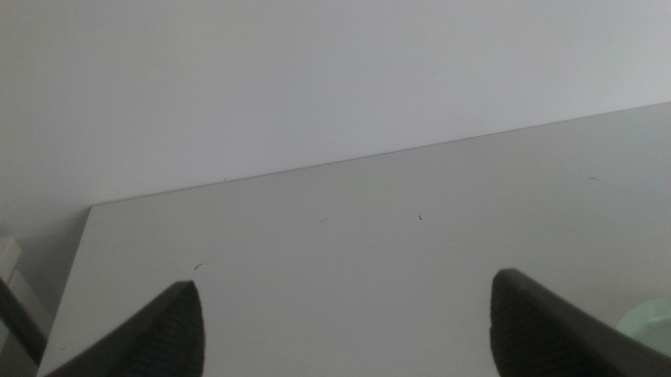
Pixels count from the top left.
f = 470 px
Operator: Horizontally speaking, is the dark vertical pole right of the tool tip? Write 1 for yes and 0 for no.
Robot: 0
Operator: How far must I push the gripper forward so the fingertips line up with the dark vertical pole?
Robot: Approx. 264 mm
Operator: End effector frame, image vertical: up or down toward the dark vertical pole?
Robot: Down
